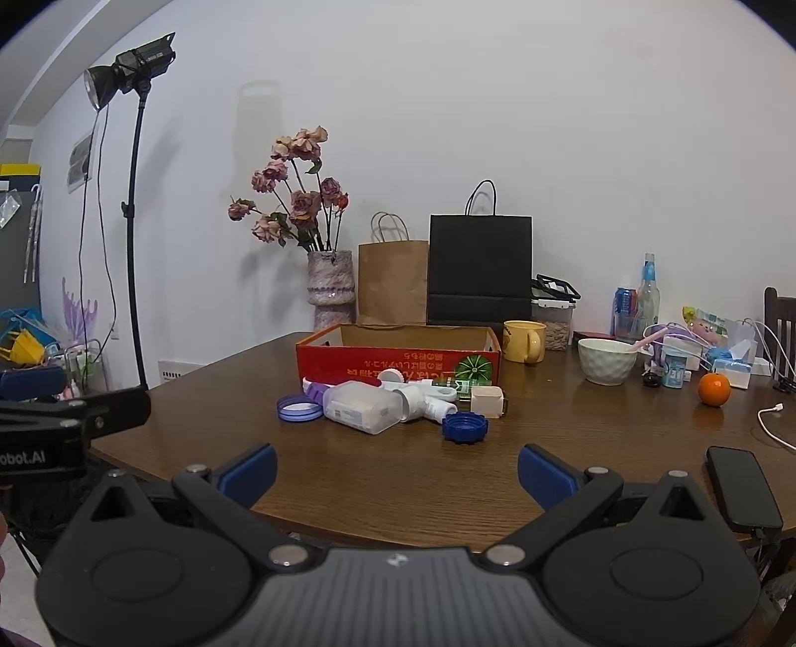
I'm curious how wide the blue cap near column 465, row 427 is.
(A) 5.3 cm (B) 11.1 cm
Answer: (A)
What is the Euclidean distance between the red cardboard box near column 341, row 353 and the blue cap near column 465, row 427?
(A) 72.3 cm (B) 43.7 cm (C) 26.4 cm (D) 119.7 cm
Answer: (C)
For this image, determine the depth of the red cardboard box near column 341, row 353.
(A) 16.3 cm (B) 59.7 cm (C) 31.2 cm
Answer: (B)
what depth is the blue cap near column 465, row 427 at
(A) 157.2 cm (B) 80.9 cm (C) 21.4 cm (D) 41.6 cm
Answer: (D)
